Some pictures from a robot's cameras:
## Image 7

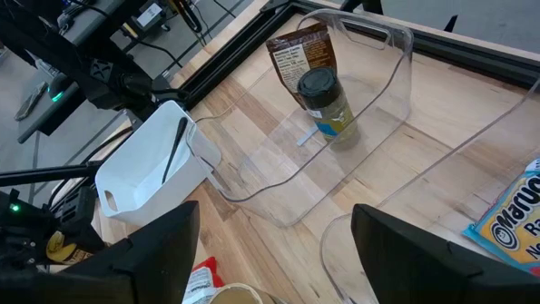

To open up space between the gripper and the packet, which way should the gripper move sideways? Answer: left
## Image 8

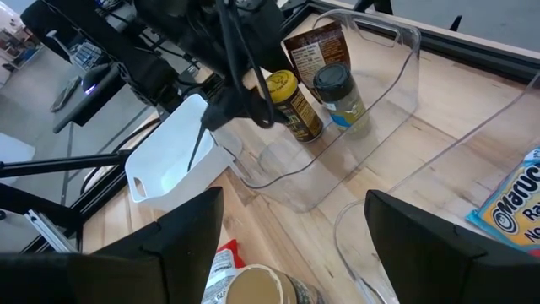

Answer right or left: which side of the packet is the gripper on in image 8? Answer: left
